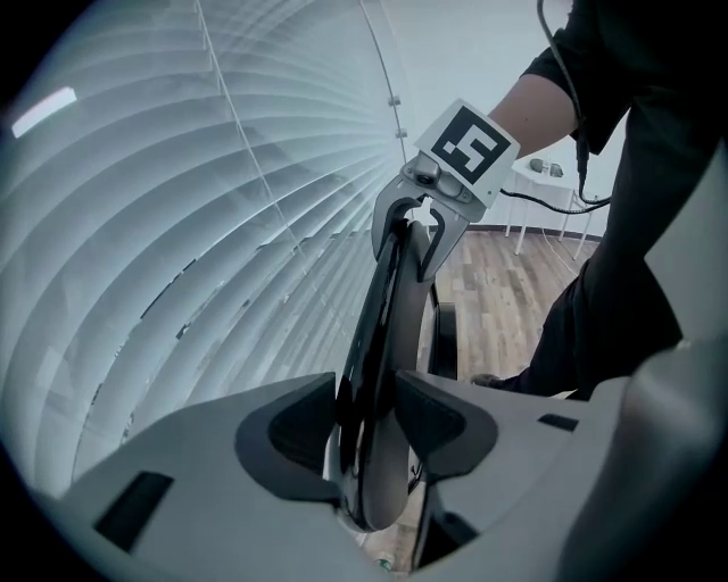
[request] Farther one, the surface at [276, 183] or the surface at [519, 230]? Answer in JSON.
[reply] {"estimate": "surface at [519, 230]"}
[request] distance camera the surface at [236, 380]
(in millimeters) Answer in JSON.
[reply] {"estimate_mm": 99}
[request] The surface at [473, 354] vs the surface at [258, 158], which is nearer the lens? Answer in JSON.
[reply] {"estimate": "surface at [258, 158]"}
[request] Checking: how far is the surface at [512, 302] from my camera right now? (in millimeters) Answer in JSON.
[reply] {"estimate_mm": 1061}
